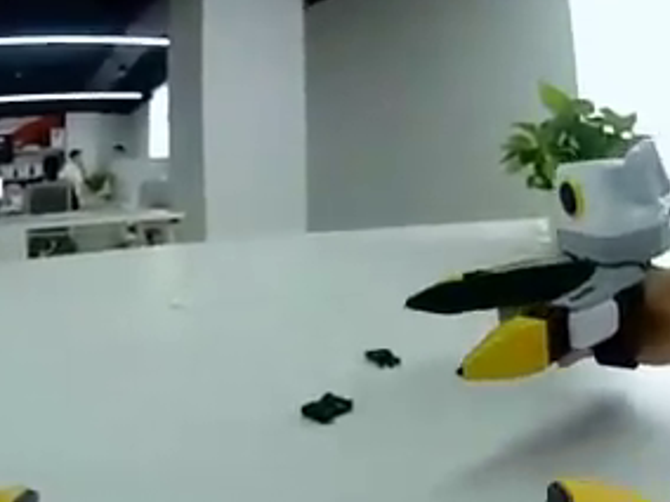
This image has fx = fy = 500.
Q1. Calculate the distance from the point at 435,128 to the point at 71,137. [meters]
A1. 4.06 metres

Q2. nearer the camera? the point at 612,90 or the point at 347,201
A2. the point at 612,90

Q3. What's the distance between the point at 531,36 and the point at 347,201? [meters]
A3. 1.96 metres

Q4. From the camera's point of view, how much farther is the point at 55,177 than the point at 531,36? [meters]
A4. 1.75 metres

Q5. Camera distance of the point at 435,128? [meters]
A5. 3.16 metres

